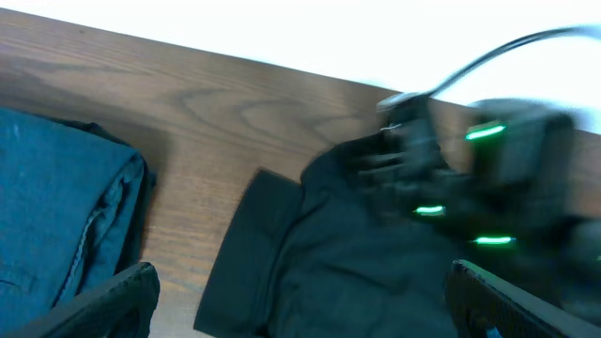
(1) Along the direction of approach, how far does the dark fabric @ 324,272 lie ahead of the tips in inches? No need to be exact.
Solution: 9 inches
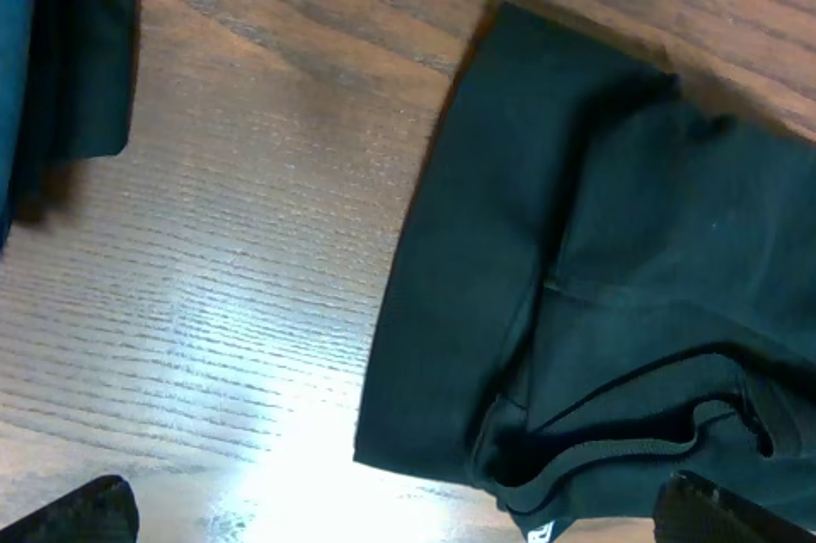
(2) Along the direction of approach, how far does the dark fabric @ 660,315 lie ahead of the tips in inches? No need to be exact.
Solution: 6 inches
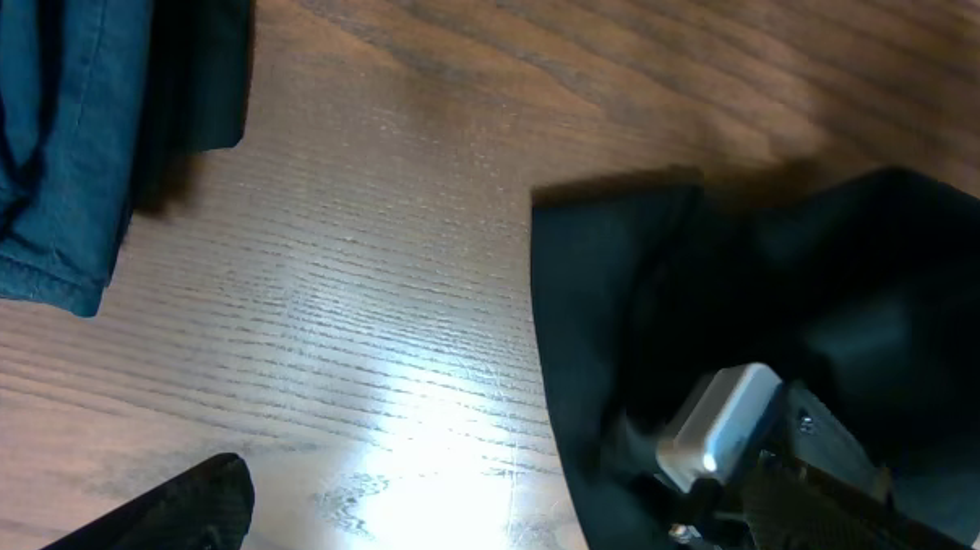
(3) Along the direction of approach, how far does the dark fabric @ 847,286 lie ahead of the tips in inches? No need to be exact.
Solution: 6 inches
